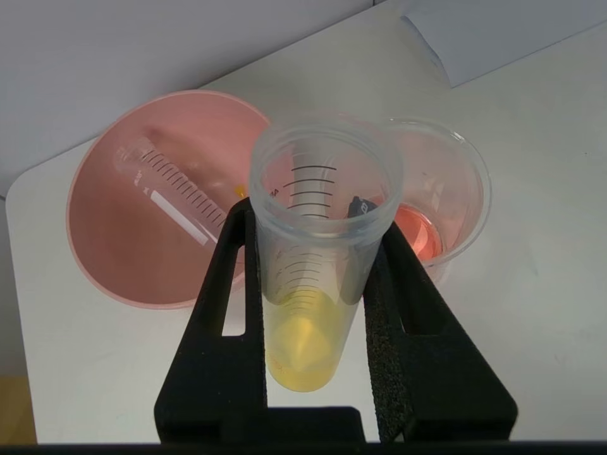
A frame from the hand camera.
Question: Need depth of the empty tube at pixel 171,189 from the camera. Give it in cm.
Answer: It's about 27.4cm away.

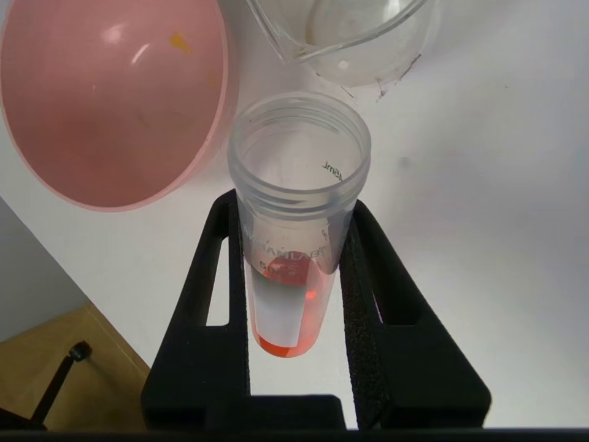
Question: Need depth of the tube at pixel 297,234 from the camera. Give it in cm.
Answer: It's about 10.1cm away.

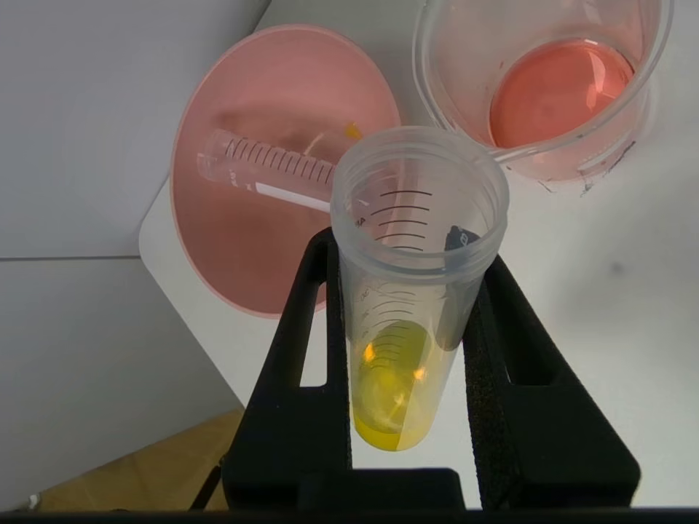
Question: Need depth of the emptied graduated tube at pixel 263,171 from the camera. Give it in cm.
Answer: It's about 26.7cm away.

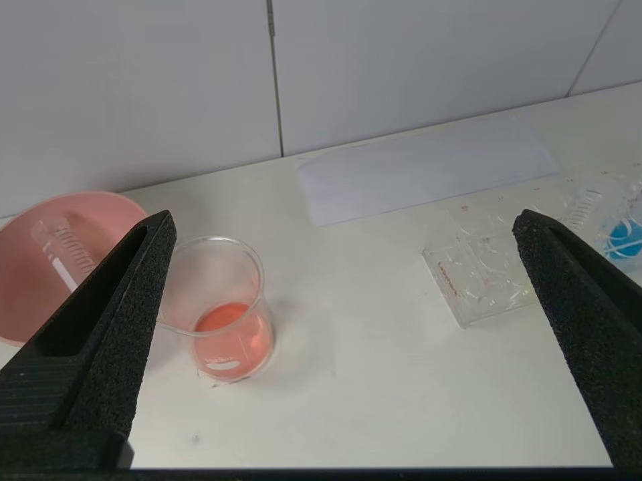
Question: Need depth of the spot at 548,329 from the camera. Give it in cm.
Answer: It's about 39.6cm away.

